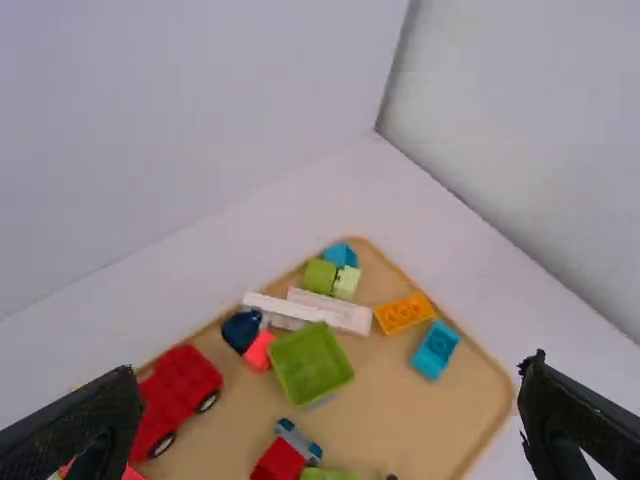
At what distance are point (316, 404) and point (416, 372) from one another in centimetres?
11.3

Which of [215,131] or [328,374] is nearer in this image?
[328,374]

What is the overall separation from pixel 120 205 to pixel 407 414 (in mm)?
358

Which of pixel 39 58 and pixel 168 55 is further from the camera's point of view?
pixel 168 55

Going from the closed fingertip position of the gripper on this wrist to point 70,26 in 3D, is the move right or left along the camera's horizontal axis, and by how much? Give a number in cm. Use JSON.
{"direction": "left", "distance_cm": 17.6}

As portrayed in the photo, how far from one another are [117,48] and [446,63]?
409 millimetres

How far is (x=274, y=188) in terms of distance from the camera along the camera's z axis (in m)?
0.544

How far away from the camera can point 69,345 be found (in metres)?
0.383

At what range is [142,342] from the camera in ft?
1.296

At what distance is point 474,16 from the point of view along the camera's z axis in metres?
0.472

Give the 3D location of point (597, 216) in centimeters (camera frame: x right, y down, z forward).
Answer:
(32.8, -3.3, 47.2)

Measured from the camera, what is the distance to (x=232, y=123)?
425mm

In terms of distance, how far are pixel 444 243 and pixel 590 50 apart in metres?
0.264

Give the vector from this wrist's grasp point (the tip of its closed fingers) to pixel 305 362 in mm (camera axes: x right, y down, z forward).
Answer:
(-23, 79, 278)

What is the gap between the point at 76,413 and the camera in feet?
0.234

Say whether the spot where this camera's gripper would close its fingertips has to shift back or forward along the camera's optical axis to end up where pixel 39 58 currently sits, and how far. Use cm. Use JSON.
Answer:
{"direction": "forward", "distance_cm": 16.8}

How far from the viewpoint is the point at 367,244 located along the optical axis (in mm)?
501

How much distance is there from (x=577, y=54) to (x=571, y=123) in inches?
2.89

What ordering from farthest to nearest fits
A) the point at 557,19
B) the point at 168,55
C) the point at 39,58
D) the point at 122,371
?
the point at 557,19 → the point at 168,55 → the point at 39,58 → the point at 122,371

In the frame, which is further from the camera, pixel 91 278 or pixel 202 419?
pixel 91 278

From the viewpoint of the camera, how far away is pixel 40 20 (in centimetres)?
25.0

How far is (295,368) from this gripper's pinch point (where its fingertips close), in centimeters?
29.0

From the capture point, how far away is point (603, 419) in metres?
0.067

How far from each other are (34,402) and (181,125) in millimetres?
288

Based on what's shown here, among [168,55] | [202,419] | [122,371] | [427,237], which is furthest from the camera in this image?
[427,237]

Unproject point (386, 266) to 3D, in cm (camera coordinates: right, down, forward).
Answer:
(7.2, 2.8, 48.9)

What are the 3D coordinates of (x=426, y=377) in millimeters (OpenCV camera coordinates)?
(104, 142, 413)
